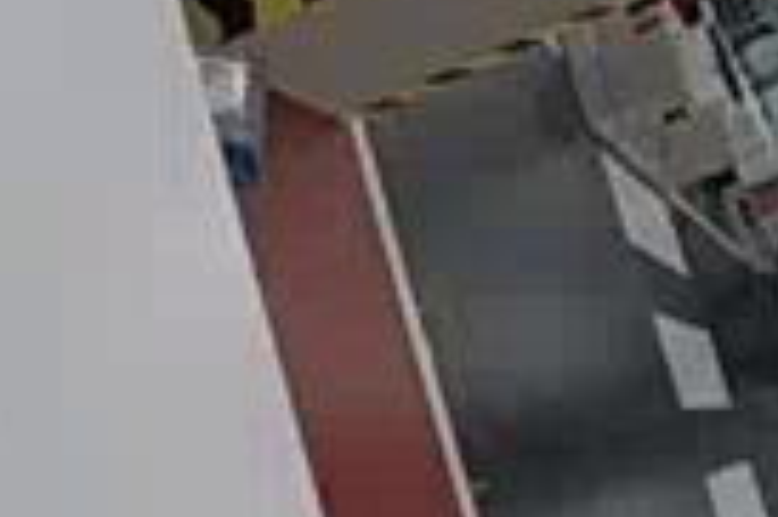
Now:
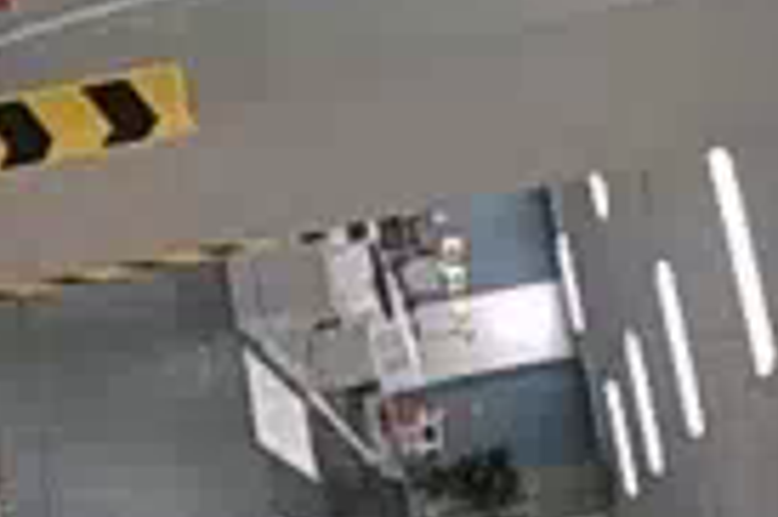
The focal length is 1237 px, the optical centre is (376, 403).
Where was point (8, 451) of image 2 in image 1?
[416, 253]
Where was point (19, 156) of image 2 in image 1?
out of view
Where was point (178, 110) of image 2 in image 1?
out of view
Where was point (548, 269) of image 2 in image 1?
out of view
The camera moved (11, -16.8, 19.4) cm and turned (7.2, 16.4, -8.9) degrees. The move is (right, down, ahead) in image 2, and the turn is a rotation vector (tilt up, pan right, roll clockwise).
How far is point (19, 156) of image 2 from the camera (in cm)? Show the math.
In image 1: out of view, so can't triangulate
Depth ≈ 216.6 cm
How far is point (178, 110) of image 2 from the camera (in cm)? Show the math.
In image 1: out of view, so can't triangulate
Depth ≈ 212.5 cm
